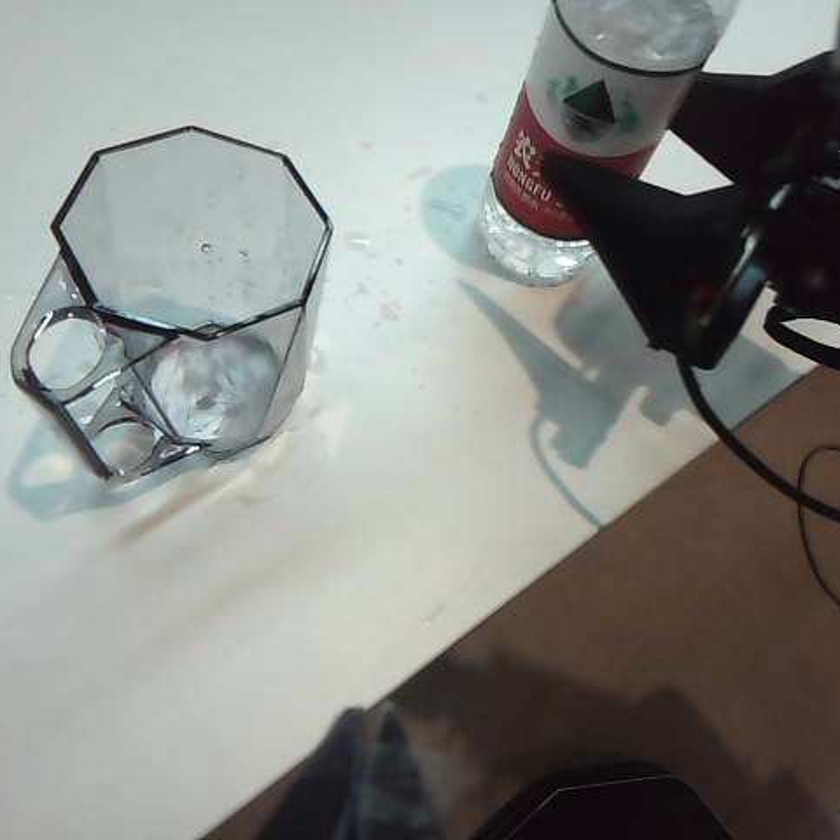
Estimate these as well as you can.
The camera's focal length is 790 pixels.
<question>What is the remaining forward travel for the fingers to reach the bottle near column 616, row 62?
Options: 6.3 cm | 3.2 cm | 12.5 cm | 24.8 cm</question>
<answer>24.8 cm</answer>
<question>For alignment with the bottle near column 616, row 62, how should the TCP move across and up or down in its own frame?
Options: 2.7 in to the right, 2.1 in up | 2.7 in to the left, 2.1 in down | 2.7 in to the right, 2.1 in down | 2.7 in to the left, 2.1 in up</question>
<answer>2.7 in to the right, 2.1 in up</answer>
